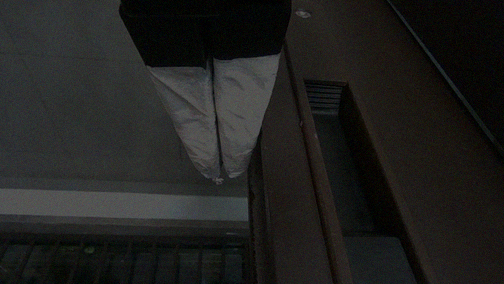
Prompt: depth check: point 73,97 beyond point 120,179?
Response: No.

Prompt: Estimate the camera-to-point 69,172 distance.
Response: 176 centimeters.

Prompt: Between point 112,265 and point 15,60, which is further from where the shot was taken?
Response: Point 112,265.

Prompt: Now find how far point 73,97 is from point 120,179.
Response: 58 centimeters.

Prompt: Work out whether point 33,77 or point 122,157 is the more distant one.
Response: Point 122,157.

